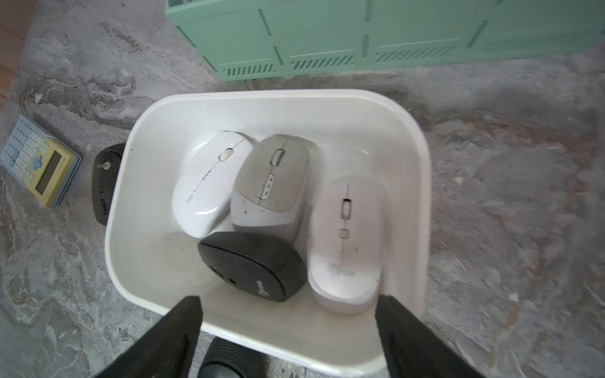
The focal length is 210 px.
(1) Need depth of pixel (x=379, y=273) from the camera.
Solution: 15.7 cm
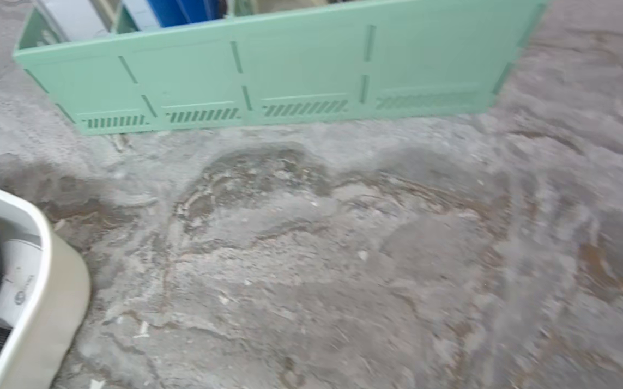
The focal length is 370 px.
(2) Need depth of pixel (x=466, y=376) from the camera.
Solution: 21.7 cm
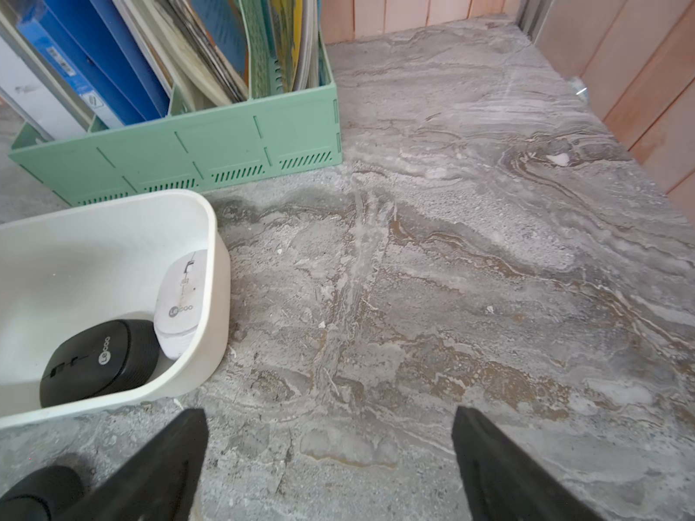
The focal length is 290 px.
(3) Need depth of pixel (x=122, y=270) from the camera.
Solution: 30.2 cm
